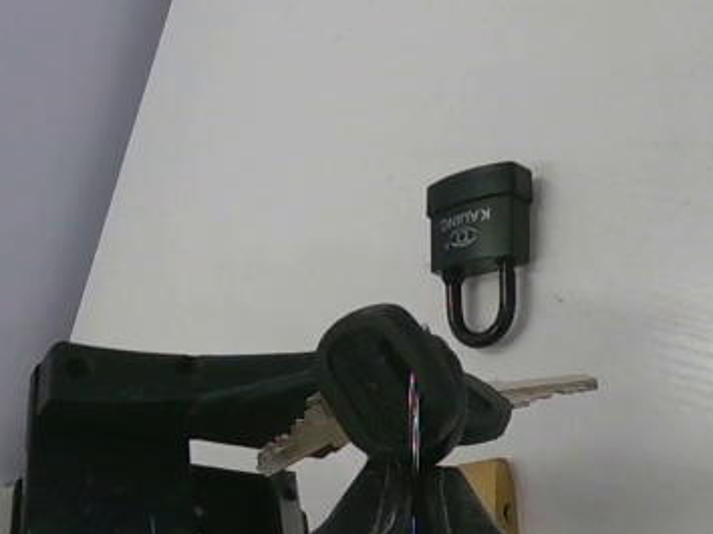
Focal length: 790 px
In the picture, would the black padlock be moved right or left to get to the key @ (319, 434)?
left
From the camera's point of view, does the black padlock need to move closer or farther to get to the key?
closer
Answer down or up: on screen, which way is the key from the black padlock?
down
